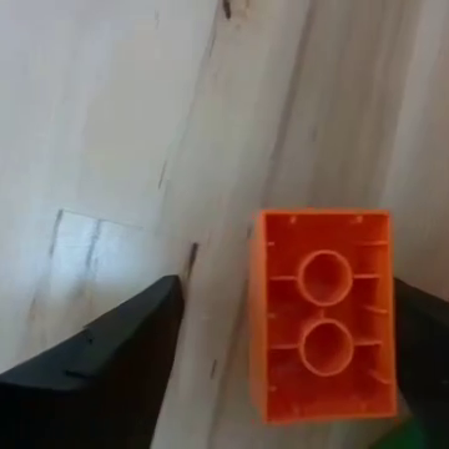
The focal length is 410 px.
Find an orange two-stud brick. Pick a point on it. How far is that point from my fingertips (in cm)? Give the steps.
Where the fingertips would meet: pixel (275, 298), depth ≈ 11.0 cm
Orange two-stud brick: pixel (326, 313), depth ≈ 8.5 cm
Ahead = object depth - fingertip depth = 8.5 - 11.0 = -2.5 cm
Right of the fingertips ≈ 0.8 cm
Down from the fingertips ≈ -0.1 cm
Straight-line distance = √(ahead² + right² + down²) = √((-2.5)² + 0.8² + (-0.1)²) = 2.6 cm
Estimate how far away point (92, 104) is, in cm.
10.0
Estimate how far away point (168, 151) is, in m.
0.103
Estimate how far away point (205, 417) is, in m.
0.102
